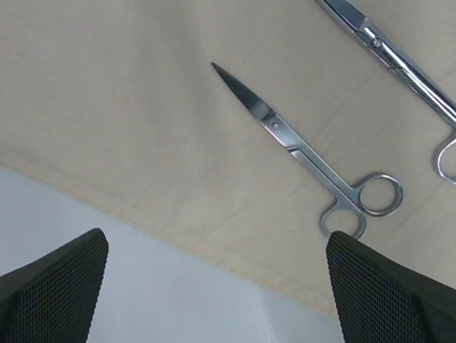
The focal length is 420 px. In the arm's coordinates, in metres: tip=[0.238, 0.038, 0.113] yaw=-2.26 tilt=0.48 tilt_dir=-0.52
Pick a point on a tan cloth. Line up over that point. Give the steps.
Tan cloth: pixel (48, 46)
Spot straight below the gripper: (232, 152)
Offset right in the image ≈ -0.099 m
Offset up in the image ≈ 0.057 m
Image right, in the arm's axes = (cos(yaw), sin(yaw)) = (cos(-2.26), sin(-2.26)) = (-0.636, -0.772)
Image up, in the arm's axes = (-sin(yaw), cos(yaw)) = (0.772, -0.636)
Move = offset right × image right + offset up × image up = -0.099 × (-0.636, -0.772) + 0.057 × (0.772, -0.636) = (0.107, 0.040) m
Goal = tip + move = (0.238, 0.038) + (0.107, 0.040) = (0.345, 0.078) m
Distance to move = √(0.107² + 0.040²) = 0.114 m
Lined up before the move (within 0.02 m)? 0.114 ≥ 0.02, so no
